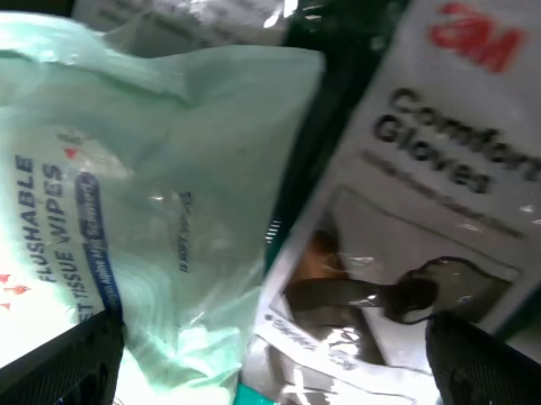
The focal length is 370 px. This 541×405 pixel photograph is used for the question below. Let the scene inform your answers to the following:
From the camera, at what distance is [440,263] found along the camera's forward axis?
0.272ft

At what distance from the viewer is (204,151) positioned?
0.075 metres

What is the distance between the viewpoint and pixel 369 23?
7.0cm

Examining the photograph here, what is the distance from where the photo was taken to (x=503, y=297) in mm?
86

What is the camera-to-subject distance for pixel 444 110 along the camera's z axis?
7.2 centimetres

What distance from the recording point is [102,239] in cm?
8.1

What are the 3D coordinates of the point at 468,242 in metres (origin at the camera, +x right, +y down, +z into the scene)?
(0.044, 0.009, 0.080)

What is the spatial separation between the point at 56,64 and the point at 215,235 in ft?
0.155

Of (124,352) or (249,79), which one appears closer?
(249,79)

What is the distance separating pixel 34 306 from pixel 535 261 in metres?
0.119

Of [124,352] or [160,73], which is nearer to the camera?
[160,73]

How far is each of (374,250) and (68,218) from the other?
68 millimetres

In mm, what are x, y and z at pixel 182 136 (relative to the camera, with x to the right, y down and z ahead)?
(-18, -13, 74)

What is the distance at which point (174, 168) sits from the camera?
0.076 m

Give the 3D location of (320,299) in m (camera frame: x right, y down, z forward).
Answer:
(0.012, 0.024, 0.089)

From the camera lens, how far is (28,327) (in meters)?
0.093

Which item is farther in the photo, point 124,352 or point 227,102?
point 124,352

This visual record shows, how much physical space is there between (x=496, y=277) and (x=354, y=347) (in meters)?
0.037

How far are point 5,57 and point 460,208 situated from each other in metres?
0.098

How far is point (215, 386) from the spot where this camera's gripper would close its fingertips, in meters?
0.021

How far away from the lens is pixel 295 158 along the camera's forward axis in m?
0.081

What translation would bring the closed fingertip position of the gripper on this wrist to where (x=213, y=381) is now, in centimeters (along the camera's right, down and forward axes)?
(-1.5, 1.4, 0.1)

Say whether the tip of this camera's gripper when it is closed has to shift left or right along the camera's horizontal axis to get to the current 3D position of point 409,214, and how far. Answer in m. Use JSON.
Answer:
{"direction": "right", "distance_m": 0.031}
